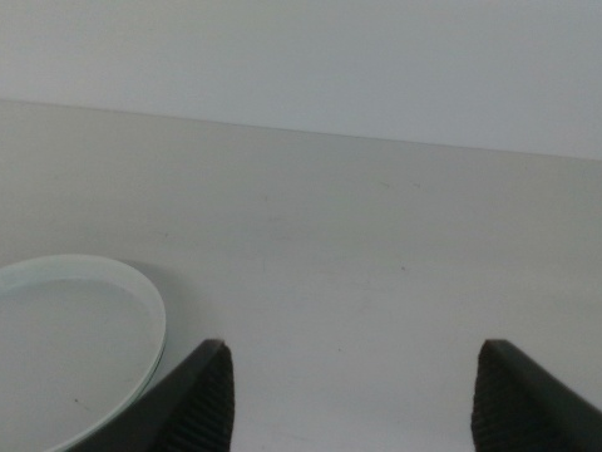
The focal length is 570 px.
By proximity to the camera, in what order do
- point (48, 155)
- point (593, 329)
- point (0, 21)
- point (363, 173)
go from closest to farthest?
1. point (593, 329)
2. point (363, 173)
3. point (48, 155)
4. point (0, 21)

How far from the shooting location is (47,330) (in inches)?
18.27

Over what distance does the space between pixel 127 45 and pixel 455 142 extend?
401mm

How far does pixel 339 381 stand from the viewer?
41.5 centimetres

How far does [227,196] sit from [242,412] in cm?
24.7

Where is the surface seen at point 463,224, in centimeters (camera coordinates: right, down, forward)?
(15.6, -0.2, 53.9)

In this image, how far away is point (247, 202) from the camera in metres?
0.58

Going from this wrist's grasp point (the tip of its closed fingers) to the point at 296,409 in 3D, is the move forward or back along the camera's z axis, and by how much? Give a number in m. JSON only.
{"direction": "forward", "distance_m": 0.281}

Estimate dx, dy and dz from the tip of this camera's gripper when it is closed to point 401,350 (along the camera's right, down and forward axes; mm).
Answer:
(65, 64, 313)

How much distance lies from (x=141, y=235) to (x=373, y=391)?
271 mm

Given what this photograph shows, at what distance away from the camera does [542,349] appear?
427 millimetres

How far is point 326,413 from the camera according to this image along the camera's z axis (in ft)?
1.30

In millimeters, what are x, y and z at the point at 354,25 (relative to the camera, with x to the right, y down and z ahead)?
(56, -211, 597)

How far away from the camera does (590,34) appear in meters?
0.55

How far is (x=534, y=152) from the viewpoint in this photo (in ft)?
2.07

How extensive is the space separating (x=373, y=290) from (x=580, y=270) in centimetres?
18.3

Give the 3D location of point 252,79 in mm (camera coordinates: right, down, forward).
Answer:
(-56, -170, 664)

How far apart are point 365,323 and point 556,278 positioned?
17.3 centimetres

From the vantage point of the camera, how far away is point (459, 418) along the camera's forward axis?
0.39 metres

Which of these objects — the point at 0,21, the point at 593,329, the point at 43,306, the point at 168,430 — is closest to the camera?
the point at 168,430

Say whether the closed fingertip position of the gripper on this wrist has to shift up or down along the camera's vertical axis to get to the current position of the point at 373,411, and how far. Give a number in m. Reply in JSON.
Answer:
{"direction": "down", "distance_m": 0.098}

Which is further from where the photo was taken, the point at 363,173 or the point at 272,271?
the point at 363,173

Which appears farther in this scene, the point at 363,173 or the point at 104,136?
the point at 104,136

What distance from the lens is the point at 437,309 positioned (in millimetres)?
460

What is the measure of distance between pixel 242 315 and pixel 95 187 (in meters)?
0.25

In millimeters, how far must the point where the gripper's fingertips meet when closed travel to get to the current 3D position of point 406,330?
339

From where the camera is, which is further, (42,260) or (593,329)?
(42,260)
